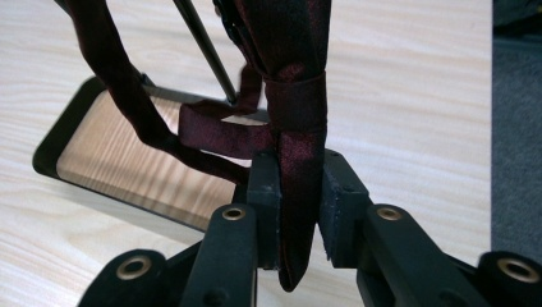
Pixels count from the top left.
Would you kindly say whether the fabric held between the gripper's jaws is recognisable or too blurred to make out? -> It is recognisable
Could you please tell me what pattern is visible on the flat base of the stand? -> Striped wood grain
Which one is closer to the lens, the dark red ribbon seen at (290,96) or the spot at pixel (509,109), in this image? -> The dark red ribbon seen at (290,96).
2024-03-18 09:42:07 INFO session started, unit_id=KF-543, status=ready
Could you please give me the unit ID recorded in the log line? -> KF-543
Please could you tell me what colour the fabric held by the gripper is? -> Dark red
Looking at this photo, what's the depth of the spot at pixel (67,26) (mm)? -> Approx. 331 millimeters.
